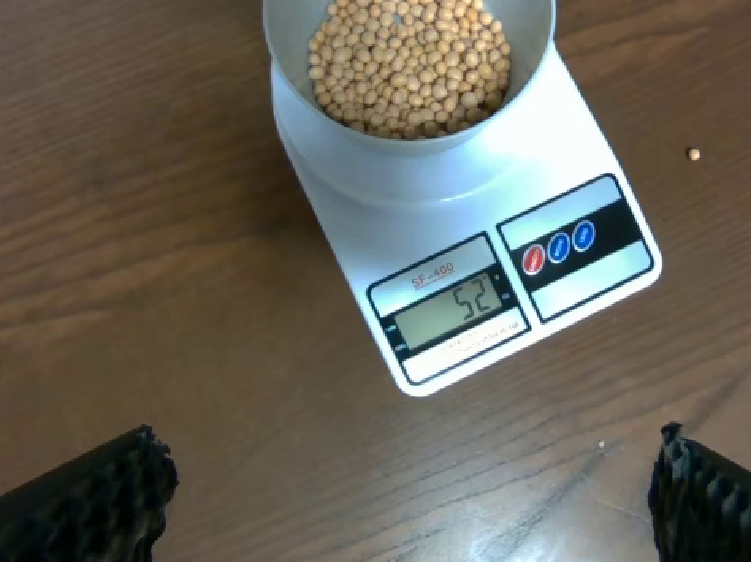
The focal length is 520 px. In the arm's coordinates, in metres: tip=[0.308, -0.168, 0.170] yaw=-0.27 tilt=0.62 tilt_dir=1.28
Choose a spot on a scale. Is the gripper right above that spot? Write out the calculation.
Scale: at (444, 356)
Spot straight below the gripper: (409, 404)
Gap right in the picture ≈ 0.016 m
Gap up in the picture ≈ 0.024 m
Picture right, in the arm's axes = (cos(yaw), sin(yaw)) = (cos(-0.27), sin(-0.27)) = (0.964, -0.267)
Picture up, in the arm's axes = (-sin(yaw), cos(yaw)) = (0.267, 0.964)
Move = gap right · picture right + gap up · picture up = 0.016 · (0.964, -0.267) + 0.024 · (0.267, 0.964) = (0.022, 0.019) m
New position = tip + move = (0.308, -0.168) + (0.022, 0.019) = (0.330, -0.149) m
Distance to move = √(0.022² + 0.019²) = 0.029 m
Lined up (within 0.02 m)? 0.029 ≥ 0.02, so no
